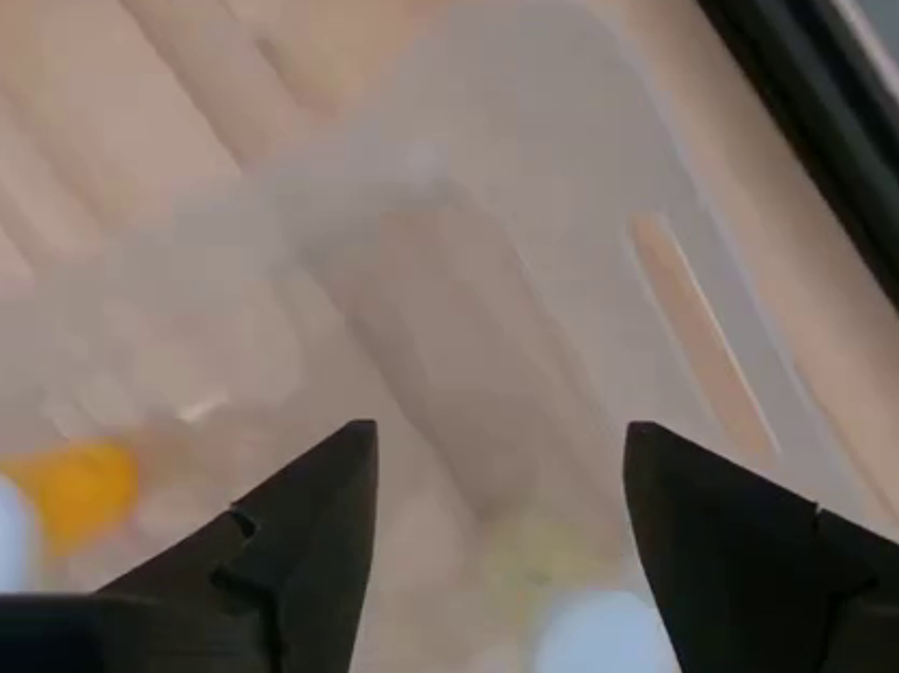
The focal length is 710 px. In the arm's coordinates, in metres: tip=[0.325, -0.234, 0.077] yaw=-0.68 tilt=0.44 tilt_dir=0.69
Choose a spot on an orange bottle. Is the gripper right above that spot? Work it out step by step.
Orange bottle: pixel (78, 488)
Where the gripper would land: (459, 419)
Gap right in the image ≈ -0.088 m
Gap up in the image ≈ -0.015 m
Image right, in the arm's axes = (cos(yaw), sin(yaw)) = (cos(-0.68), sin(-0.68)) = (0.778, -0.629)
Image up, in the arm's axes = (-sin(yaw), cos(yaw)) = (0.629, 0.778)
Move = gap right × image right + gap up × image up = -0.088 × (0.778, -0.629) + (-0.015) × (0.629, 0.778) = (-0.078, 0.044) m
Goal = tip + move = (0.325, -0.234) + (-0.078, 0.044) = (0.247, -0.190) m
Length of the move = √((-0.078)² + 0.044²) = 0.090 m
Lined up (within 0.02 m)? 0.090 ≥ 0.02, so no
